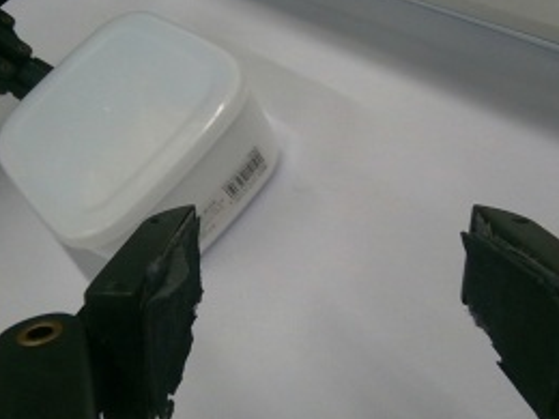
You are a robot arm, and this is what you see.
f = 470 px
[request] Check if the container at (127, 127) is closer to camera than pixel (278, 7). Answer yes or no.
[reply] Yes.
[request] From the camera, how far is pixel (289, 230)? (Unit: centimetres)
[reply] 23.5 centimetres.
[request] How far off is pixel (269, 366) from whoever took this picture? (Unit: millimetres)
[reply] 205 millimetres.
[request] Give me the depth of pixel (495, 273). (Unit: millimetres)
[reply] 86 millimetres.
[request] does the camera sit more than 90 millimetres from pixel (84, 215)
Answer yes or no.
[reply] Yes.
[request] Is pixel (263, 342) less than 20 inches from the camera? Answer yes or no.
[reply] Yes.
